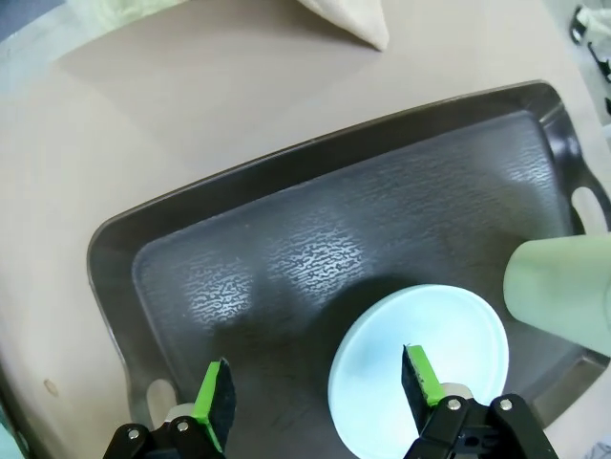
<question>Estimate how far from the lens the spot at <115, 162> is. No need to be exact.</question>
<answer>I'd estimate 8 in.</answer>
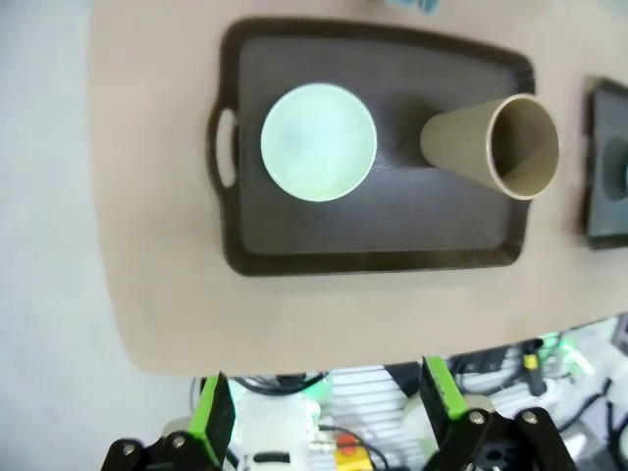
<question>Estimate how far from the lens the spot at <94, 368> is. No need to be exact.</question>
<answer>I'd estimate 46 in.</answer>
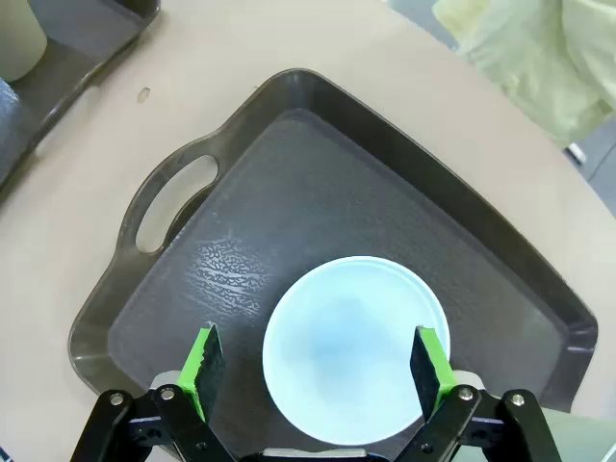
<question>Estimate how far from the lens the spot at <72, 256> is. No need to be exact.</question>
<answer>I'd estimate 9 in.</answer>
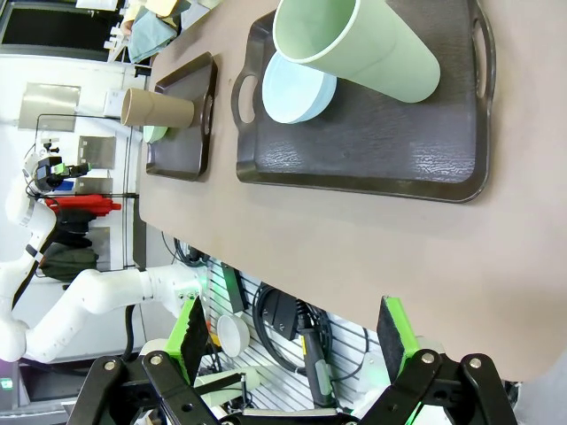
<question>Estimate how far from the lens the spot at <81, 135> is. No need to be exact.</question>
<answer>I'd estimate 130 in.</answer>
